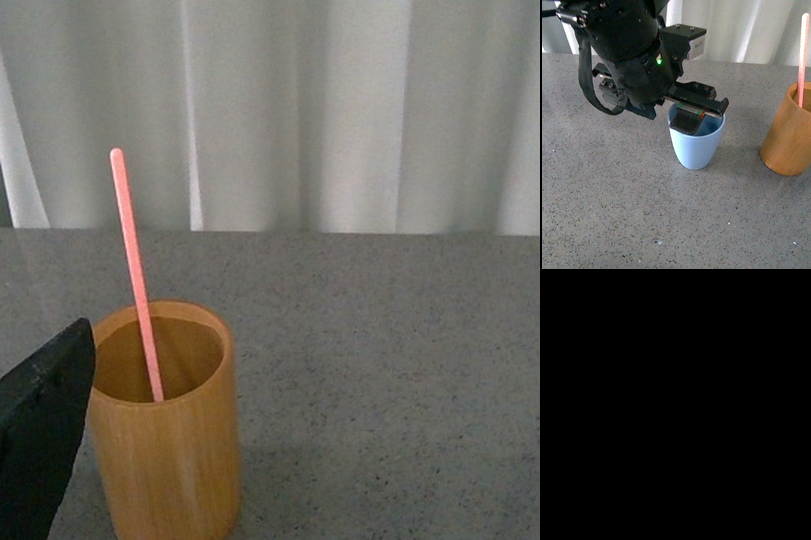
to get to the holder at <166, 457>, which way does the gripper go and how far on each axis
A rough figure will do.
Roughly 0.06 meters to the left, 0.19 meters down and 0.11 meters forward.

